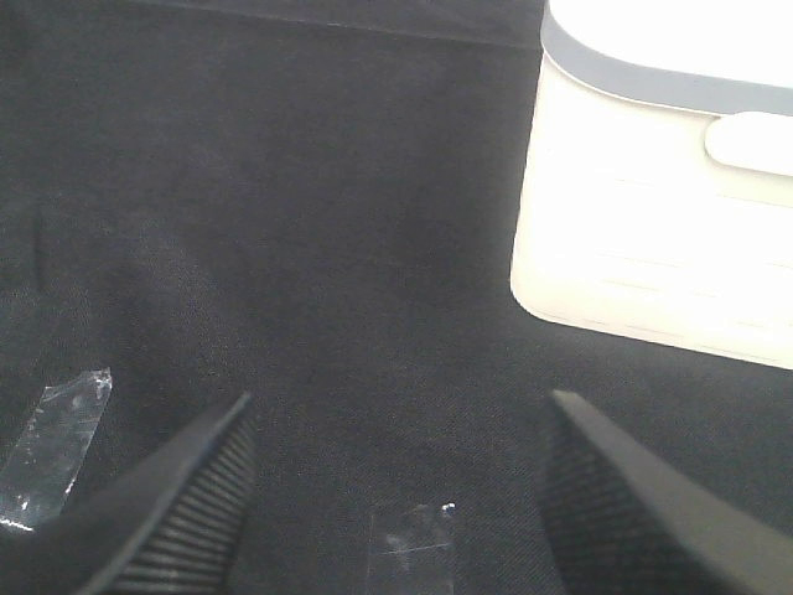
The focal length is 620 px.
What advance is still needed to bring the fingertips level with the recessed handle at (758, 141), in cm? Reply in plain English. Close to 17cm.
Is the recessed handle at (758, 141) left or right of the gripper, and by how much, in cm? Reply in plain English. Something like 16cm right.
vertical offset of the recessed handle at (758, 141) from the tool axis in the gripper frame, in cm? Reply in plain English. Around 3cm up, I think.
